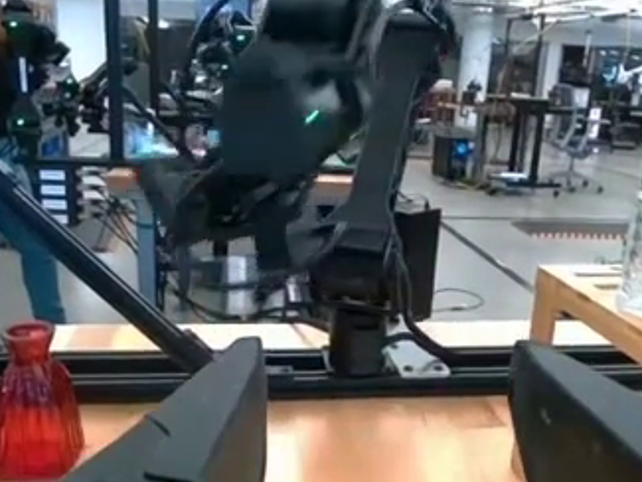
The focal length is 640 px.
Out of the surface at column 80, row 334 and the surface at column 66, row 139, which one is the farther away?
The surface at column 66, row 139.
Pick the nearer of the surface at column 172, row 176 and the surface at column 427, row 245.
The surface at column 172, row 176.
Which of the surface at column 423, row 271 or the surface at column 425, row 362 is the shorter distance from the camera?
The surface at column 425, row 362.
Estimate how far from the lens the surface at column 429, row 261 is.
Roughly 3.0 meters.
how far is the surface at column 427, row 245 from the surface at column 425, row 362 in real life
Roughly 2.3 meters.
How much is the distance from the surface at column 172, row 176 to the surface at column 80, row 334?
Roughly 0.4 meters.
